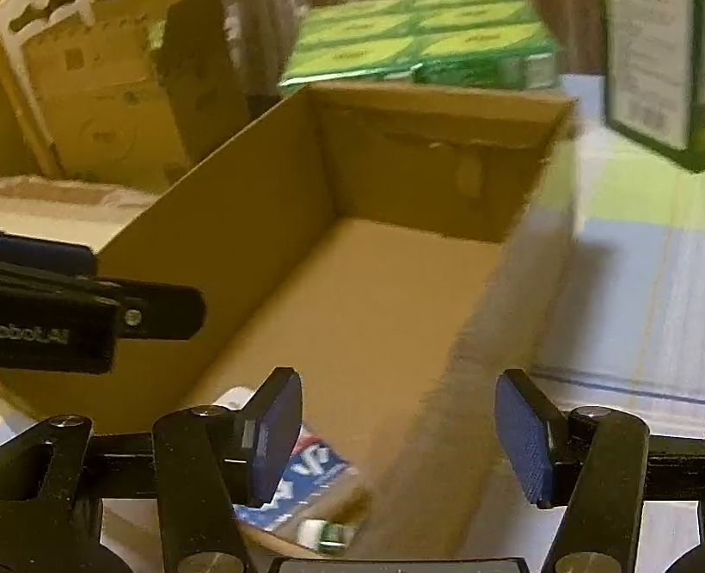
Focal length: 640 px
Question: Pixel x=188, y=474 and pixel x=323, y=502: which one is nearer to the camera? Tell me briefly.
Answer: Going with pixel x=188, y=474.

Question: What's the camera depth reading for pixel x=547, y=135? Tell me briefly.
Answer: Close to 40.8 centimetres.

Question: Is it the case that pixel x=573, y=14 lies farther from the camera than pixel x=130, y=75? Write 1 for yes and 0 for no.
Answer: 1

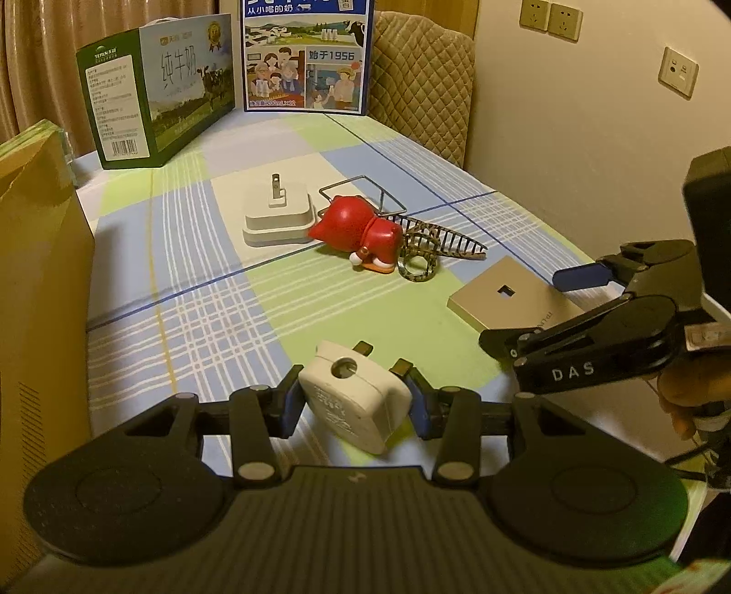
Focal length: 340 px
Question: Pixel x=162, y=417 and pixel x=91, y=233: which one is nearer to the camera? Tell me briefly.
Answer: Going with pixel x=162, y=417.

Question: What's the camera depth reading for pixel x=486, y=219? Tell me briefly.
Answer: Close to 33.7 centimetres.

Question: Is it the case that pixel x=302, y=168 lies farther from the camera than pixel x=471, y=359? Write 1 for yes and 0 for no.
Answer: 1

